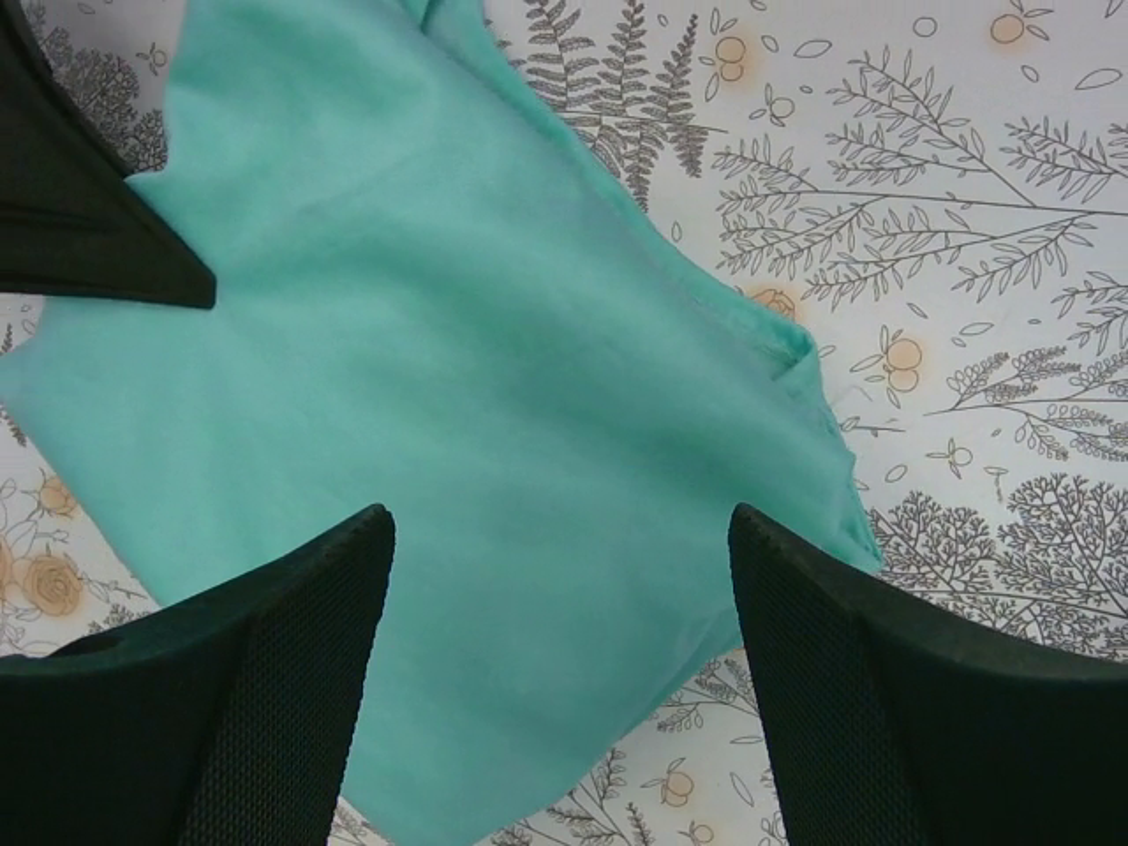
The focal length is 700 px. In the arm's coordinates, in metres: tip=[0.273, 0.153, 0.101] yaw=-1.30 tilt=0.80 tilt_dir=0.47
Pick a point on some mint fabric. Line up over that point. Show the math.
Mint fabric: pixel (455, 335)
Spot straight below the gripper: (607, 471)
Offset right in the picture: about -0.047 m
Offset up in the picture: about 0.043 m
Picture right, in the arm's axes = (cos(yaw), sin(yaw)) = (cos(-1.30), sin(-1.30)) = (0.267, -0.964)
Picture up, in the arm's axes = (-sin(yaw), cos(yaw)) = (0.964, 0.267)
Move = offset right * picture right + offset up * picture up = -0.047 * (0.267, -0.964) + 0.043 * (0.964, 0.267) = (0.029, 0.057) m
New position = tip + move = (0.273, 0.153) + (0.029, 0.057) = (0.302, 0.210) m
Distance to move = sqrt(0.029^2 + 0.057^2) = 0.064 m
Lined up before moving (within 0.02 m)? 0.064 >= 0.02, so no
